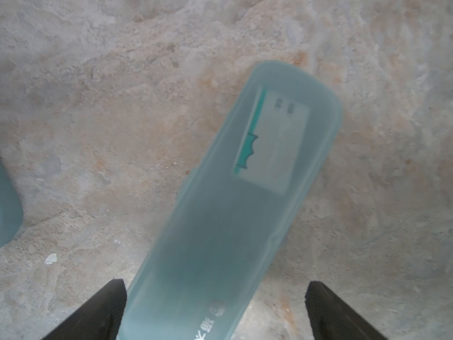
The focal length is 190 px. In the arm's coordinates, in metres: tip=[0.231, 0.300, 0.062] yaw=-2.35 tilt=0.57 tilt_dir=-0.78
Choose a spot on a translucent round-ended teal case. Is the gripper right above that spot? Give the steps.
Translucent round-ended teal case: at (199, 276)
Going straight down, the gripper lands at: (217, 262)
Offset right in the picture ≈ -0.012 m
Offset up in the picture ≈ -0.009 m
Picture right, in the arm's axes = (cos(yaw), sin(yaw)) = (cos(-2.35), sin(-2.35)) = (-0.703, -0.711)
Picture up, in the arm's axes = (-sin(yaw), cos(yaw)) = (0.711, -0.703)
Move = offset right · picture right + offset up · picture up = -0.012 · (-0.703, -0.711) + (-0.009) · (0.711, -0.703) = (0.002, 0.015) m
New position = tip + move = (0.231, 0.300) + (0.002, 0.015) = (0.233, 0.315) m
Distance to move = √(0.002² + 0.015²) = 0.015 m
Lined up (within 0.02 m)? 0.015 < 0.02, so yes
